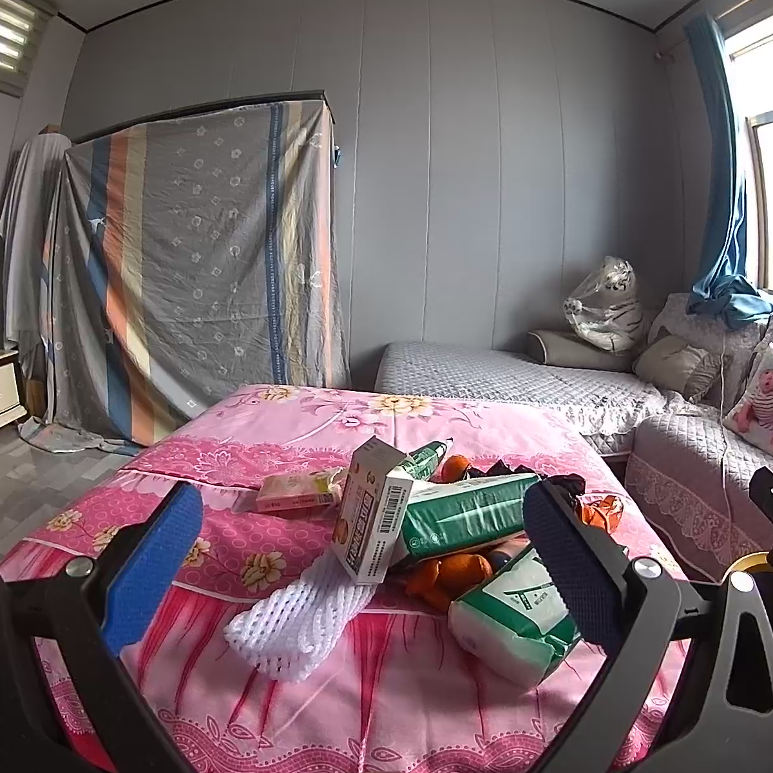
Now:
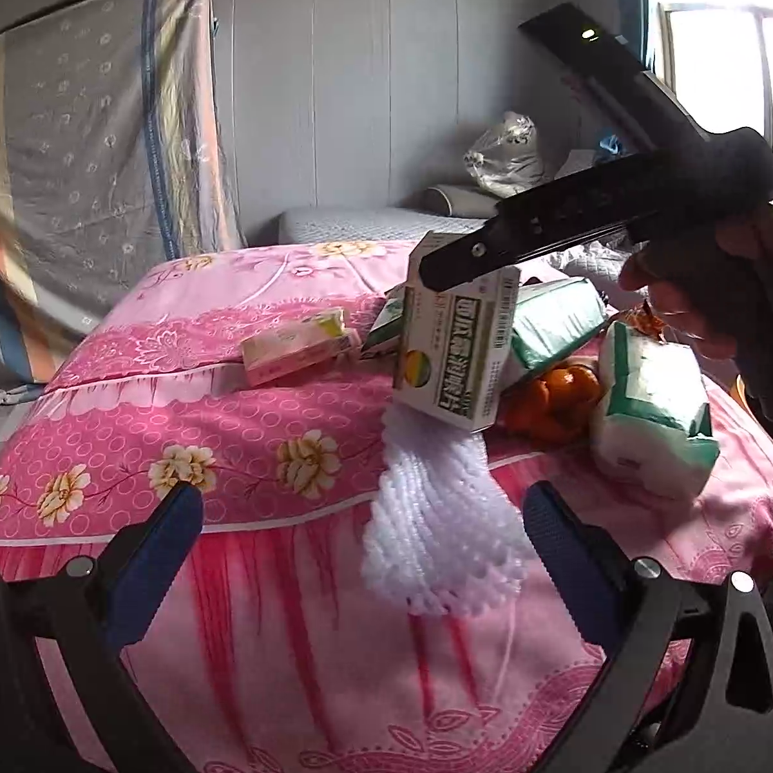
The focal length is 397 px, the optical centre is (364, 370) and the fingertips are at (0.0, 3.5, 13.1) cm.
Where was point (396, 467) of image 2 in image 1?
[290, 588]
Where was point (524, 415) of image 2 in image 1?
[417, 583]
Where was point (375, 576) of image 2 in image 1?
[229, 632]
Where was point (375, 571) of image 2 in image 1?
[230, 629]
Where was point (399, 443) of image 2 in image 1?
[306, 576]
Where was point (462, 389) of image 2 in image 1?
[357, 553]
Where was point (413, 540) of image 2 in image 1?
[266, 626]
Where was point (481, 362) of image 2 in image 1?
[367, 539]
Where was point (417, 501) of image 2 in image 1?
[288, 610]
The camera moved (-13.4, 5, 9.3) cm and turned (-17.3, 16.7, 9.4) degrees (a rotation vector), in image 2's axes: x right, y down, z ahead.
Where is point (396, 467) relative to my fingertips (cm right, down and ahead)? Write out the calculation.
Same point in image 1: (290, 588)
Lens distortion: noticeable, but triangulation still works here
Without the rotation = (290, 588) rotated by (17.3, -16.7, -9.4) degrees = (204, 480)
Parallax in x = 204 - 396 = -192 px
Pixels from centre = 204 - 364 = -160 px
Depth = (focal length * move right - pixels from centre * move ahead) / parallax = (397 * (-13.4) - (-160) * 9.3) / (-192) = (-5319.8 - (-1488)) / (-192) = -3831.8 / (-192) = 20.0 cm
Right of the camera ~ 1.7 cm
Down from the camera ~ 5.0 cm
Offset = (right, down, depth) - fingertips = (1.7, 5.0, 20.0) - (0.0, 3.5, 13.1) = (1.7, 1.5, 6.9) cm
If I closed now, would that point be between the fingertips? no
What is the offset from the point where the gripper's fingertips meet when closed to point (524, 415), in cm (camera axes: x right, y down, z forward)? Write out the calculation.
Same point in image 1: (417, 583)
Lens distortion: noticeable, but triangulation still works here
Without the rotation = (417, 583) rotated by (17.3, -16.7, -9.4) degrees = (322, 445)
Parallax in x = 322 - 524 = -202 px
Pixels from centre = 322 - 364 = -42 px
Depth = (focal length * move right - pixels from centre * move ahead) / parallax = (397 * (-13.4) - (-42) * 9.3) / (-202) = (-5319.8 - (-390.6)) / (-202) = -4929.2 / (-202) = 24.4 cm
Right of the camera ~ 10.5 cm
Down from the camera ~ 3.0 cm
Offset = (right, down, depth) - fingertips = (10.5, 3.0, 24.4) - (0.0, 3.5, 13.1) = (10.5, -0.5, 11.3) cm
If I closed now, would that point be between the fingertips? no
